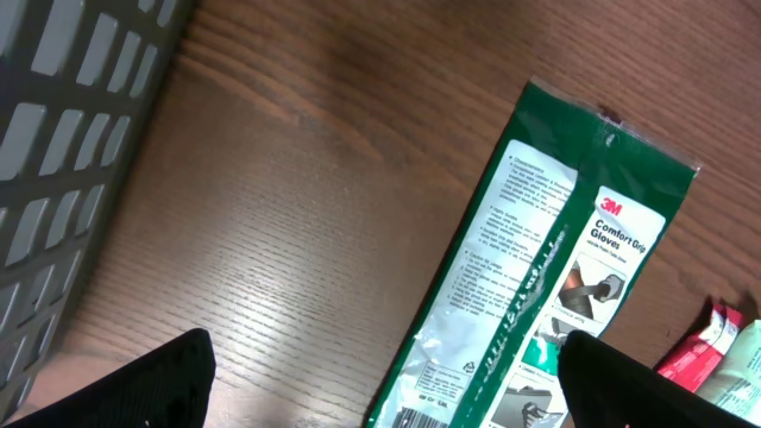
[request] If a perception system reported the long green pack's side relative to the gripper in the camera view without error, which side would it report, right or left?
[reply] right
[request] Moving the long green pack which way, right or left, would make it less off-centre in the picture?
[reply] left
